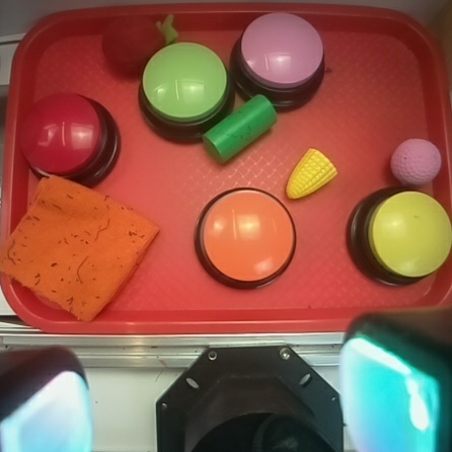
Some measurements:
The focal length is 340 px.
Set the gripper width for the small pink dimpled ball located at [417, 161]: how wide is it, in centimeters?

The width across the small pink dimpled ball located at [417, 161] works out to 4.2 cm.

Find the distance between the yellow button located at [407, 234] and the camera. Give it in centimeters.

Measured from the camera, the yellow button located at [407, 234] is 26.8 cm away.

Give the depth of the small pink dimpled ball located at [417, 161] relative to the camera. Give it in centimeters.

From where the picture was taken, the small pink dimpled ball located at [417, 161] is about 27.3 cm away.

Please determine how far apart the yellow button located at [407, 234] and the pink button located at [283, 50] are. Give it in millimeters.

The estimated distance from the pink button located at [283, 50] to the yellow button located at [407, 234] is 186 mm.

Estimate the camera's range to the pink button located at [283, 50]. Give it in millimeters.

Measured from the camera, the pink button located at [283, 50] is 276 mm away.

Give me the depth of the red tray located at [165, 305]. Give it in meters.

Along the camera's viewing axis, the red tray located at [165, 305] is 0.307 m out.

